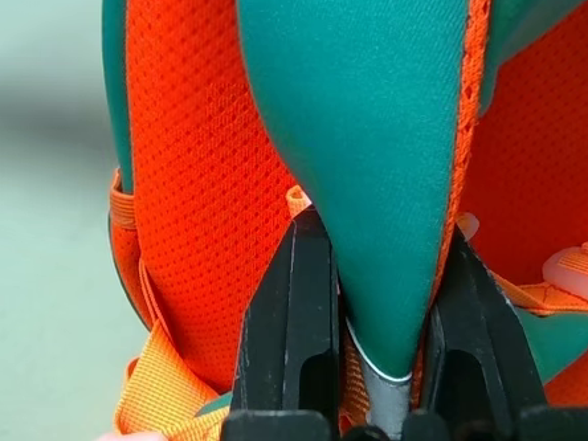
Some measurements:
> closer to camera: the point at (130, 343) or the point at (262, 93)?
the point at (262, 93)
> Say whether the teal shoulder strap @ (359, 110) is located less than 5.6 inches from the camera that shot this.
yes
> Need depth of the point at (236, 142) from the camera. (in inches)
5.2 inches
> Looking at this photo, is the point at (477, 401) or the point at (126, 28) farther from where the picture was taken?
the point at (126, 28)
> The point at (228, 36) is how far from the camera in inches?
4.7 inches
> Find the depth of the point at (439, 311). (in inches)
3.4 inches
